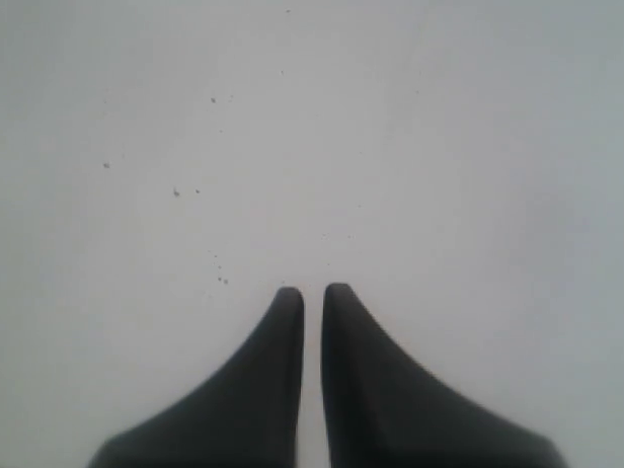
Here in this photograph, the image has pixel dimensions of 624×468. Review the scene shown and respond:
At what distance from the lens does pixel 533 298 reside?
69.5cm

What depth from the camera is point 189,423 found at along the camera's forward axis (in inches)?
2.48

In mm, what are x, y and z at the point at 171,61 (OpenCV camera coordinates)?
(-175, -216, 617)

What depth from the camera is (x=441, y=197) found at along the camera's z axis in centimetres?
65.9

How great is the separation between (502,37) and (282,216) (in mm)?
365

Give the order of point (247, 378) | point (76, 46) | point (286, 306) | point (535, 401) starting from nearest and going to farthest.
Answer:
1. point (247, 378)
2. point (286, 306)
3. point (76, 46)
4. point (535, 401)

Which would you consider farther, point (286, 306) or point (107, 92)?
point (107, 92)

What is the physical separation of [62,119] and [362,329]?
634mm

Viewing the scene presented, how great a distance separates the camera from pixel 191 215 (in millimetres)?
646

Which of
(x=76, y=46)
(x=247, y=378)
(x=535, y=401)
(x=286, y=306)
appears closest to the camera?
(x=247, y=378)

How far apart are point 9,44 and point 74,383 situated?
429mm

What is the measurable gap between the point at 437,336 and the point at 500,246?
15.0 centimetres

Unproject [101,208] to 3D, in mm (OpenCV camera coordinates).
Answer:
(-267, -33, 637)

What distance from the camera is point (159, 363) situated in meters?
0.672

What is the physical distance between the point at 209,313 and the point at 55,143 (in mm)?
289

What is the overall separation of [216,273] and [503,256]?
1.272ft

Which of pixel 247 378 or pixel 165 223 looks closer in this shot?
pixel 247 378

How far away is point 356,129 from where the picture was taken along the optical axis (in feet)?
2.082

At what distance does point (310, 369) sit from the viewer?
72.6 centimetres

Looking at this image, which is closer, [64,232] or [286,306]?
[286,306]

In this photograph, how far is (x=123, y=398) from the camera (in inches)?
26.38

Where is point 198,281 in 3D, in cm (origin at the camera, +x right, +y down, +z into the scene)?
(-15.0, 6.2, 66.1)

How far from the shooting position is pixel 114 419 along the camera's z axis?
67.2 centimetres
